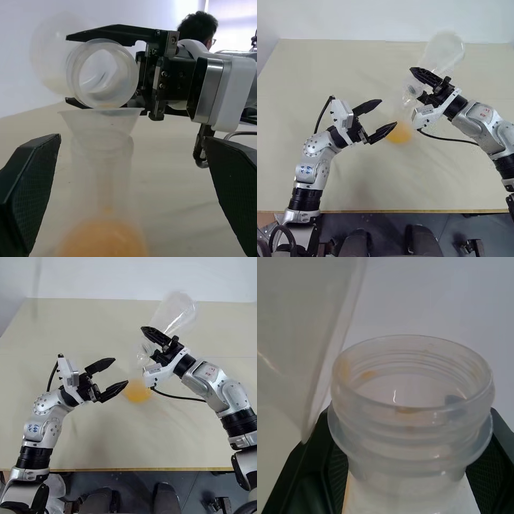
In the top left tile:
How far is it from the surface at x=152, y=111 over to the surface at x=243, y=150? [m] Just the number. 0.10
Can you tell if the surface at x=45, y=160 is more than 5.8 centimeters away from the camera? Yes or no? Yes.
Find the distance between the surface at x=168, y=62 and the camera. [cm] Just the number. 16
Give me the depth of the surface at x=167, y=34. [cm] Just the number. 16
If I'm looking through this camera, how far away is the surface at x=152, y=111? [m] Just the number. 0.17
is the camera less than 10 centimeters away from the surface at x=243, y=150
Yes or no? Yes.
